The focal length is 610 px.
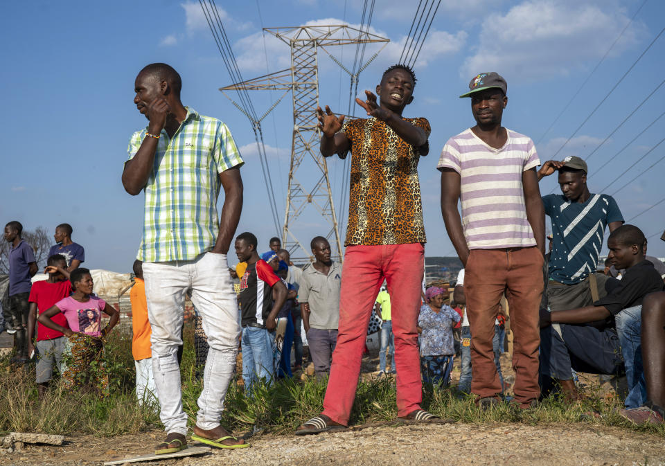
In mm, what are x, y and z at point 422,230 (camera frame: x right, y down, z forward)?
(621, -14, 4172)

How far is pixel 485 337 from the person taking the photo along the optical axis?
13.8 feet

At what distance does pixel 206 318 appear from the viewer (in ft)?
12.0

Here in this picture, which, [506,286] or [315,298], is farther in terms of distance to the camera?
[315,298]

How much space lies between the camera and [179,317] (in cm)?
365

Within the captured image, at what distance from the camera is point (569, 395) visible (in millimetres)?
4672

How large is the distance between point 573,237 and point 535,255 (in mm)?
1133

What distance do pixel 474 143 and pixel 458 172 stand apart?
0.23 m

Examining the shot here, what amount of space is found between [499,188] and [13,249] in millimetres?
7797

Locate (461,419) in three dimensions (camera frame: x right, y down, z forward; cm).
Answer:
(85, 123, 399)

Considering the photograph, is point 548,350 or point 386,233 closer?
point 386,233

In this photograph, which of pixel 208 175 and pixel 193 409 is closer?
pixel 208 175

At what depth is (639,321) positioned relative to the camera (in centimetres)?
449

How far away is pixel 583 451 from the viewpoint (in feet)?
10.7

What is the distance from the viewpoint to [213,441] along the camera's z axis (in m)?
3.61

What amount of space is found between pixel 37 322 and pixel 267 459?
4948mm

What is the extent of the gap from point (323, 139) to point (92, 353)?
4007mm

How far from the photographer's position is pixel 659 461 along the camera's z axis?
3.15 m

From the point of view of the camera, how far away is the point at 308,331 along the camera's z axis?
25.5ft

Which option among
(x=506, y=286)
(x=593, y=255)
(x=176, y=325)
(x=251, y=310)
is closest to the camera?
(x=176, y=325)

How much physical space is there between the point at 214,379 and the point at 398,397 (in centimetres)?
128

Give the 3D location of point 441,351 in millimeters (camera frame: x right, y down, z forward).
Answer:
(1450, 1574, 8070)

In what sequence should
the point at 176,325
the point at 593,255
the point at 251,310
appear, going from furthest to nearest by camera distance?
the point at 251,310
the point at 593,255
the point at 176,325
